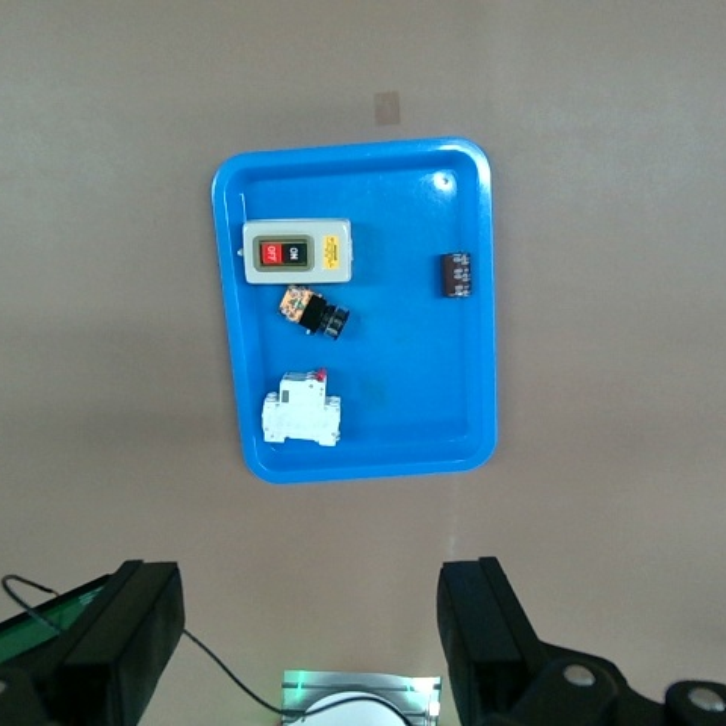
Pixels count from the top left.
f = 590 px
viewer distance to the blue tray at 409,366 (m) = 0.620
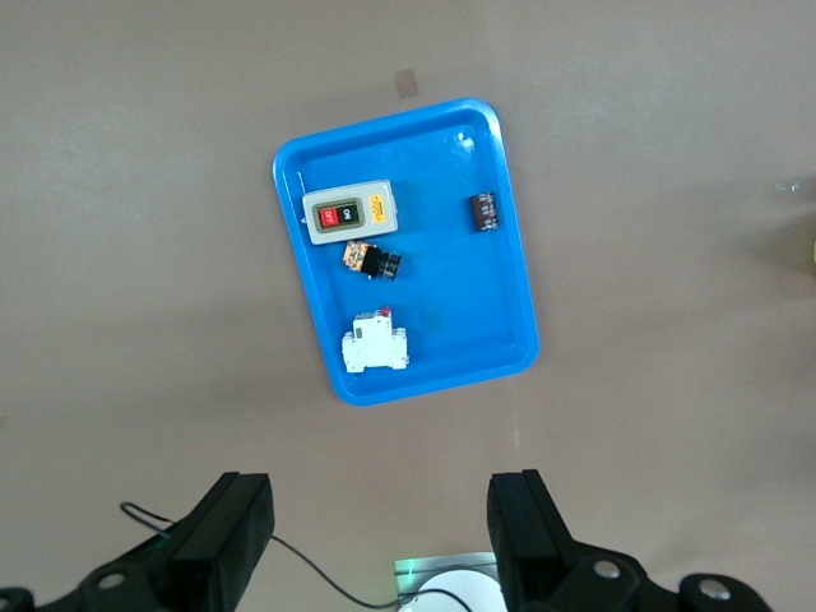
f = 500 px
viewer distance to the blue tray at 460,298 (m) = 0.629
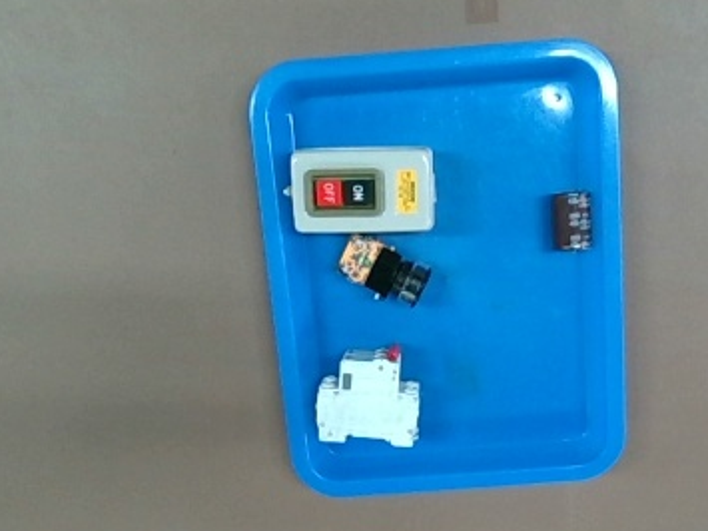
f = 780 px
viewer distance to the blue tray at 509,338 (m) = 0.620
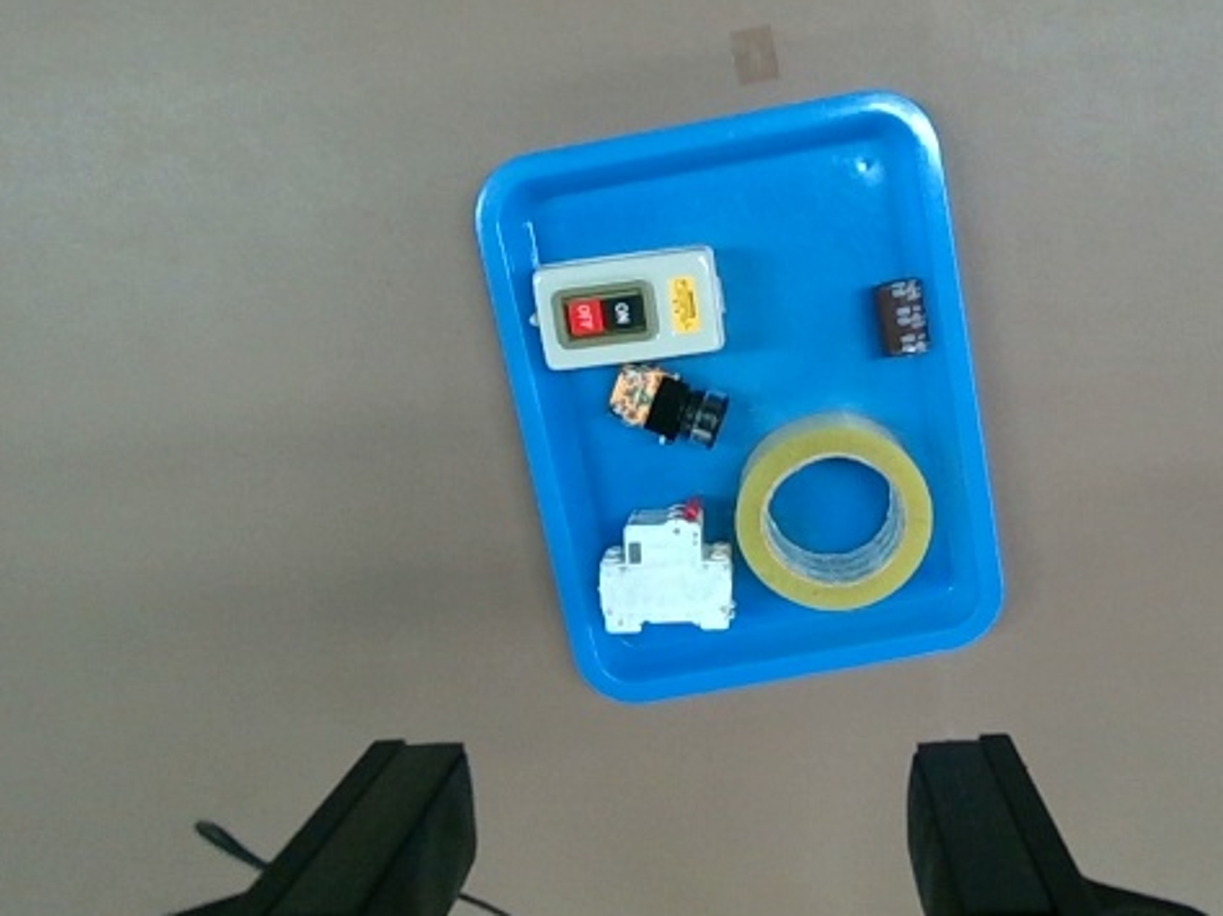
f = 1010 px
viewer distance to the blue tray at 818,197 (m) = 0.588
